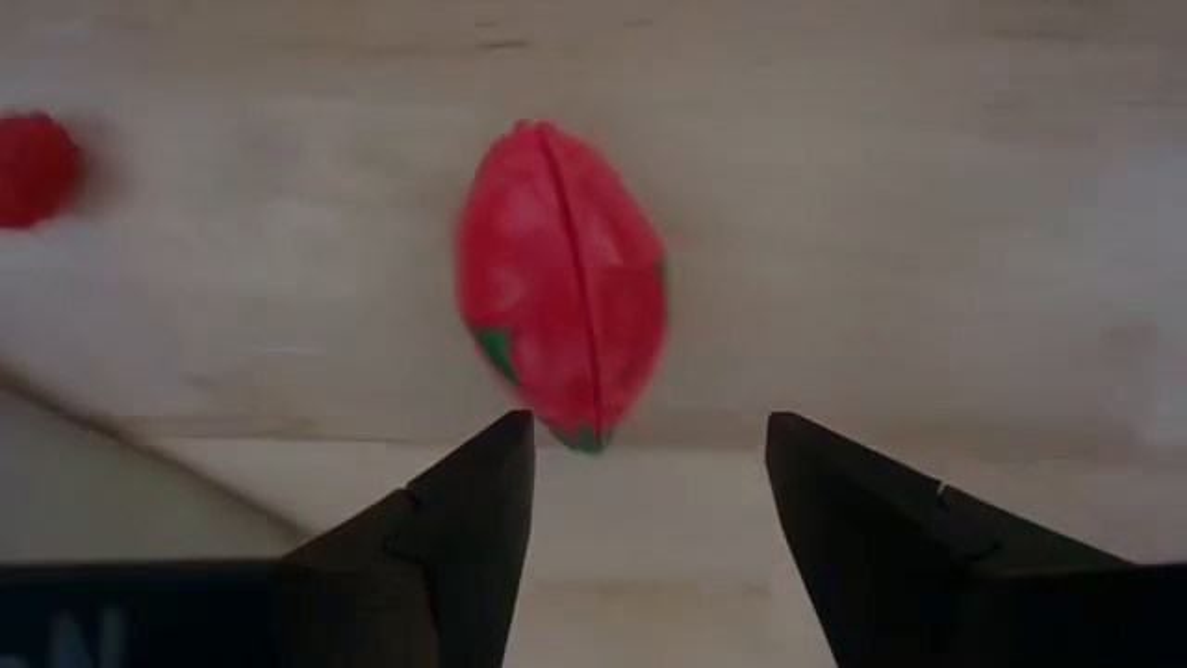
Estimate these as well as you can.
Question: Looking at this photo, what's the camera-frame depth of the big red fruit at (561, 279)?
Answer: Close to 4.7 inches.

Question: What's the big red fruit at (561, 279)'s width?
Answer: About 2.2 inches.

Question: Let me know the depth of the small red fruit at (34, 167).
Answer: Around 5.4 inches.

